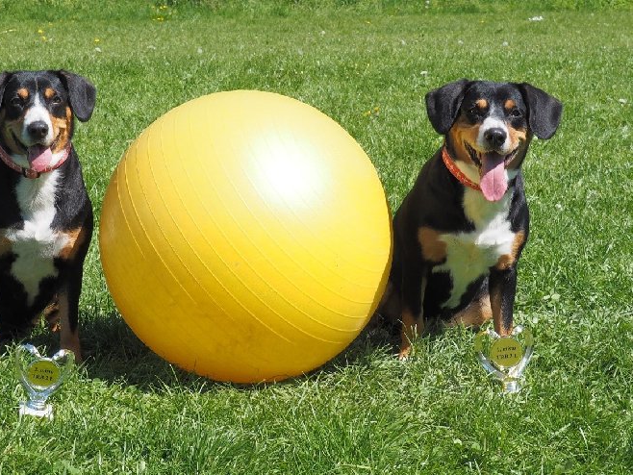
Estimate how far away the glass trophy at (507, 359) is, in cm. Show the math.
Endpoints: (514, 327), (514, 393)
Actual size ≈ 29.7 cm
Size in pixels = 393 − 327 = 66 px
Focal length ≈ 900 px
Depth = focal length × actual size ÷ size in pixels = 900 × 29.7 ÷ 66 = 405.0 cm
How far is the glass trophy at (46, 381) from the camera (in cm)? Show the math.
Endpoints: (30, 343), (30, 415)
Actual size ≈ 29.5 cm
Size in pixels = 415 − 343 = 72 px
Depth = focal length × actual size ÷ size in pixels = 900 × 29.5 ÷ 72 = 368.8 cm
